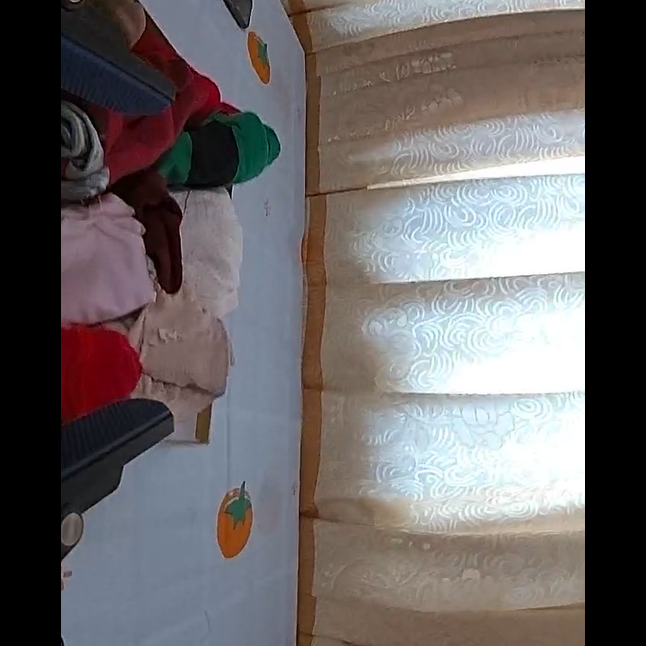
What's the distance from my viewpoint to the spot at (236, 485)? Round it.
0.51 m.
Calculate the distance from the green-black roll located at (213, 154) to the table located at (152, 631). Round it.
0.42 m.
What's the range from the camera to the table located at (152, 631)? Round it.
0.34 m.
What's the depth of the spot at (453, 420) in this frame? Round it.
0.65 m.
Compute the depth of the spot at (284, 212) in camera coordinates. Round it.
0.70 m.
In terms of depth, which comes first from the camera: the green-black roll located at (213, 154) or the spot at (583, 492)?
The green-black roll located at (213, 154).
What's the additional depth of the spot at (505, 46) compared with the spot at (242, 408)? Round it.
0.18 m.
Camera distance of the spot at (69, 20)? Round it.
0.06 m.
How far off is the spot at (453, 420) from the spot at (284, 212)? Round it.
0.40 m.
